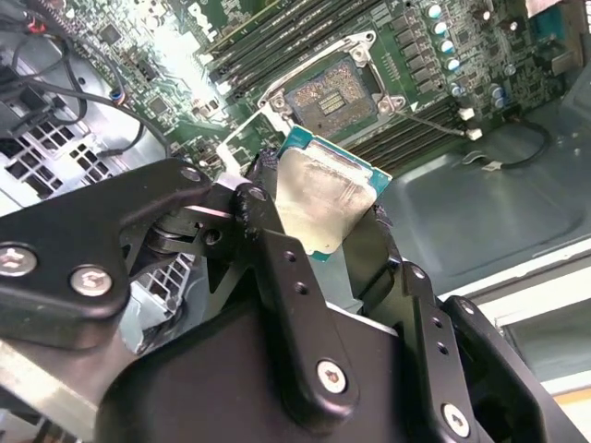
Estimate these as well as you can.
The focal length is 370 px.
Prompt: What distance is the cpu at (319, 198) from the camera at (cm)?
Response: The cpu at (319, 198) is at a depth of 14.7 cm.

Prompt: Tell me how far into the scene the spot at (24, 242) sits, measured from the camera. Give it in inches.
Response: The camera sees the spot at (24, 242) at a depth of 2.4 in.

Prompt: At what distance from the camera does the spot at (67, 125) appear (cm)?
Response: The depth of the spot at (67, 125) is 31.7 cm.

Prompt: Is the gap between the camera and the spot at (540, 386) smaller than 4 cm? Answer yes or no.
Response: no

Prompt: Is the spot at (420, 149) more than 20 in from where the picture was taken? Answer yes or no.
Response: no

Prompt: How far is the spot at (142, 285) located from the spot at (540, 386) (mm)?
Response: The straight-line distance between the spot at (142, 285) and the spot at (540, 386) is 294 mm.

